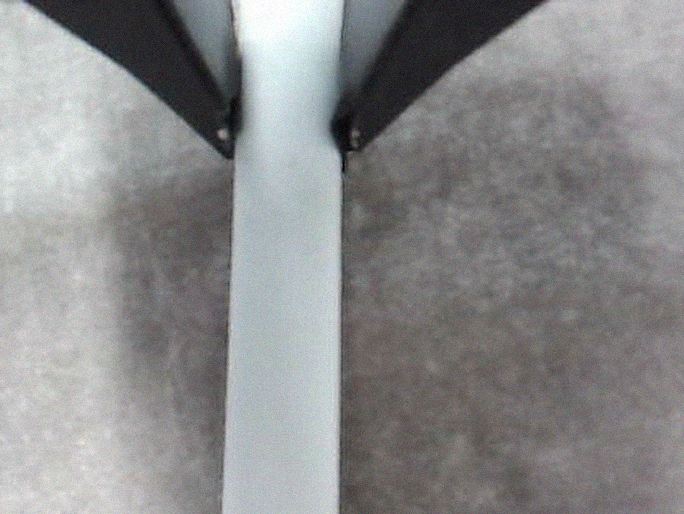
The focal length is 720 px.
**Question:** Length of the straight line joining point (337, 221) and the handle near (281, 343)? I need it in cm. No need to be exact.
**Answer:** 2

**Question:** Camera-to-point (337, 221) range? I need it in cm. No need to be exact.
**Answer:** 12

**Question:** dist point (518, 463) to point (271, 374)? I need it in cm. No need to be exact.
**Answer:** 5

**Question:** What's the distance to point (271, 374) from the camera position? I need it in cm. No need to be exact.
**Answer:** 11

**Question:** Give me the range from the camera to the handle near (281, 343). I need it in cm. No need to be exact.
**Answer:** 11

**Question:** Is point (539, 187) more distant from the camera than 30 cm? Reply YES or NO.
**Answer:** NO

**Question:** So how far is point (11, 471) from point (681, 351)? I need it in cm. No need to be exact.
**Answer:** 13

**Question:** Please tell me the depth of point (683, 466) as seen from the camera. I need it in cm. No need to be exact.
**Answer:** 12

